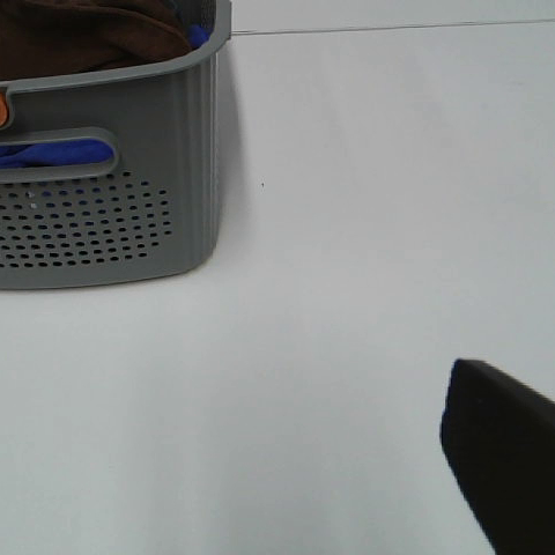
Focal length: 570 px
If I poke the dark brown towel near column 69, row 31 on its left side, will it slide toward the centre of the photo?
yes
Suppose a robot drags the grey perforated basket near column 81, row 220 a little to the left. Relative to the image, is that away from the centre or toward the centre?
away from the centre
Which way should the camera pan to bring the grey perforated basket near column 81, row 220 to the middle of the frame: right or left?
left
